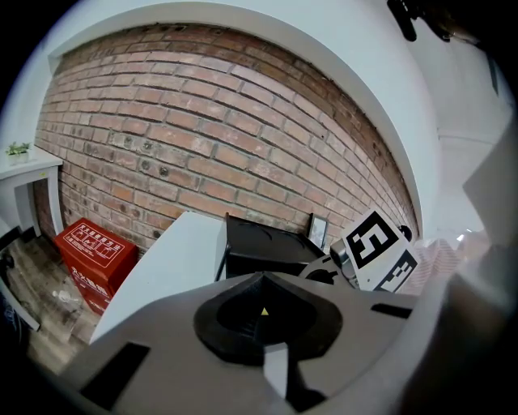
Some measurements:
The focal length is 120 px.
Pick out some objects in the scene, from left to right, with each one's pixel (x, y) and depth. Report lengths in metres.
- white side table: [188, 256]; 0.212 m
- black plastic box: [251, 247]; 0.205 m
- small black picture frame: [316, 233]; 0.492 m

